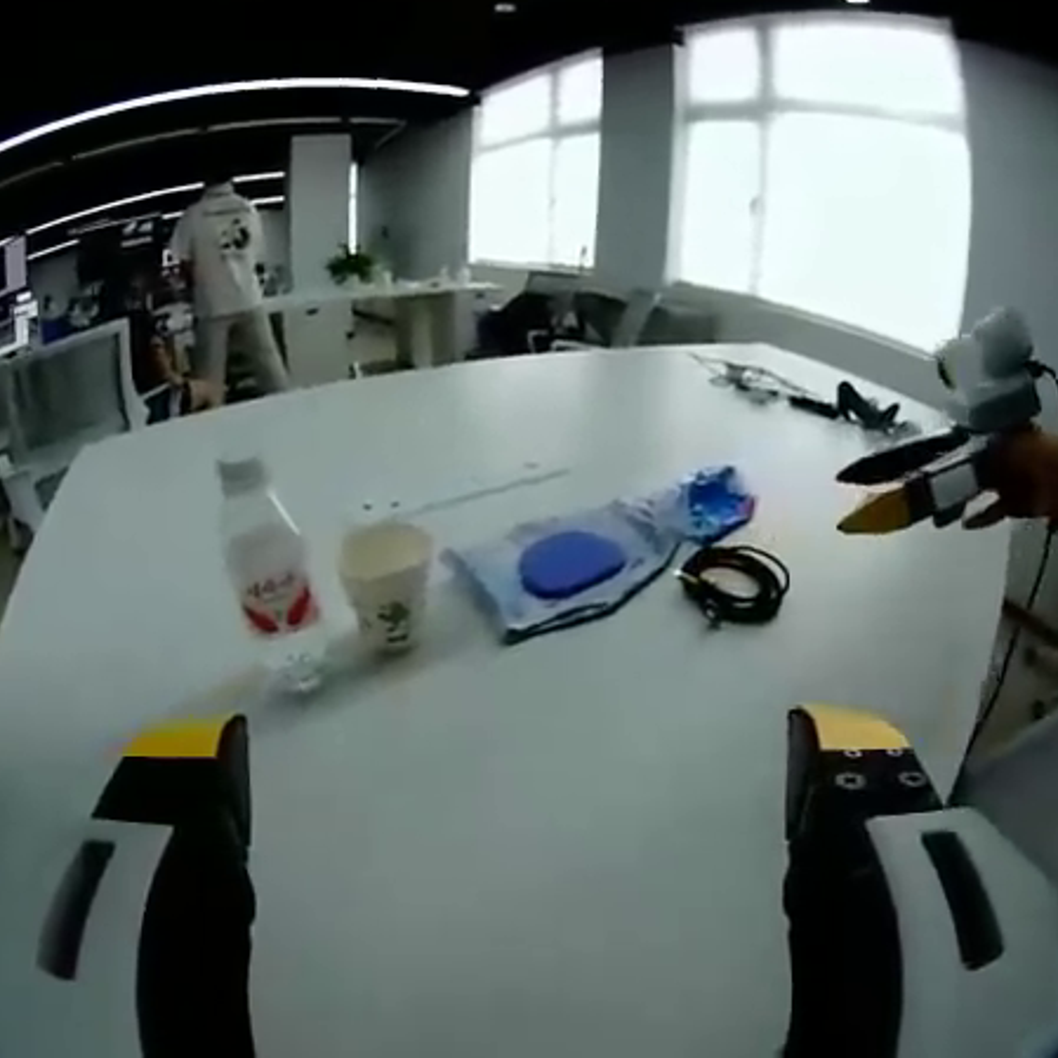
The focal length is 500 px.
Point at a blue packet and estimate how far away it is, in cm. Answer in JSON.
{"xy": [715, 500], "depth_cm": 56.6}
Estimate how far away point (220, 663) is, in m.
0.339
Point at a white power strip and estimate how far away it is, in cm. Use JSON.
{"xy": [458, 491], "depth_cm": 59.9}
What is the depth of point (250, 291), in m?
2.163
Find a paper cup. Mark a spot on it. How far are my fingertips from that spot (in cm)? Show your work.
Where the fingertips would meet: pixel (491, 701), depth ≈ 12.4 cm
Paper cup: pixel (387, 583), depth ≈ 32.5 cm
Forward = object depth − fingertip depth = 32.5 − 12.4 = 20.1 cm
Right of the fingertips ≈ -7.3 cm
Down from the fingertips ≈ -0.1 cm
Straight-line distance = √(forward² + right² + down²) = √(20.1² + (-7.3)² + (-0.1)²) = 21.4 cm
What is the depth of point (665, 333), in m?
2.168
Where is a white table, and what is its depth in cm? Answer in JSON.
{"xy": [642, 870], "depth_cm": 21.7}
